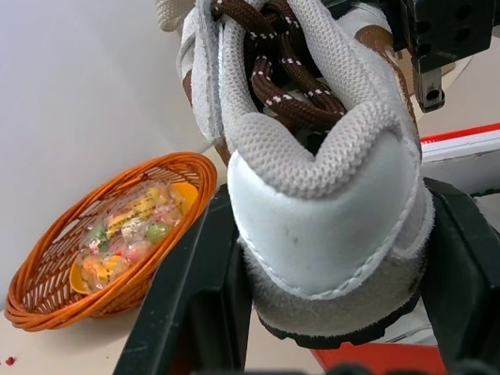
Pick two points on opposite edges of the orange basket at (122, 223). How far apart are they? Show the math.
True size ≈ 26.5 cm
Edge pixels: (49, 328), (172, 154)
Size in the image = √((172 − 49)² + (328 − 154)²) = 213 px
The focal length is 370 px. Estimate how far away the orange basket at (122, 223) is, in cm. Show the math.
Depth = focal length × true size ÷ size in the image = 370 × 26.5 ÷ 213 = 46.0 cm
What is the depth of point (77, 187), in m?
0.566
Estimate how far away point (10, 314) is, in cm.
38.0
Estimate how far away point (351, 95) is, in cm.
7.1
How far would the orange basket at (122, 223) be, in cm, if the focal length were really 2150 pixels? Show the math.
Depth = focal length × true size ÷ size in the image = 2150 × 26.5 ÷ 213 = 267.5 cm
